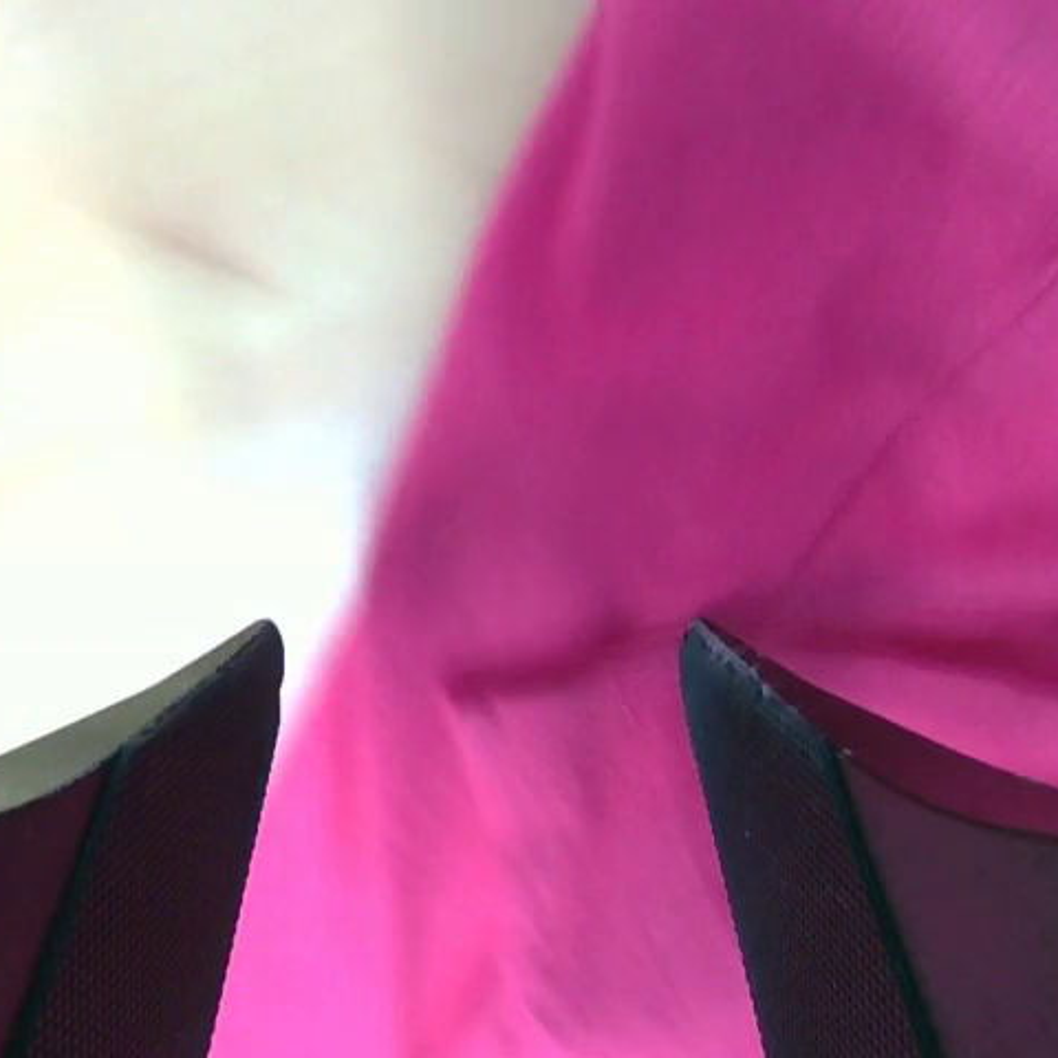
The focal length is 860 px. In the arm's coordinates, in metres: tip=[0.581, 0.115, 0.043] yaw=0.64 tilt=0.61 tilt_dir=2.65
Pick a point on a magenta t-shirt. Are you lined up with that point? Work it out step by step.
Magenta t-shirt: at (823, 364)
Going straight down, the gripper lands at: (514, 596)
Error right in the image ~ 0.052 m
Error up in the image ~ 0.048 m
Image right, in the arm's axes = (cos(yaw), sin(yaw)) = (cos(0.64), sin(0.64)) = (0.802, 0.597)
Image up, in the arm's axes = (-sin(yaw), cos(yaw)) = (-0.597, 0.802)
Move = error right * image right + error up * image up = 0.052 * (0.802, 0.597) + 0.048 * (-0.597, 0.802) = (0.013, 0.070) m
Goal = tip + move = (0.581, 0.115) + (0.013, 0.070) = (0.594, 0.185) m
Distance to move = sqrt(0.013**2 + 0.070**2) = 0.071 m
Lined up (within 0.02 m)? 0.071 >= 0.02, so no
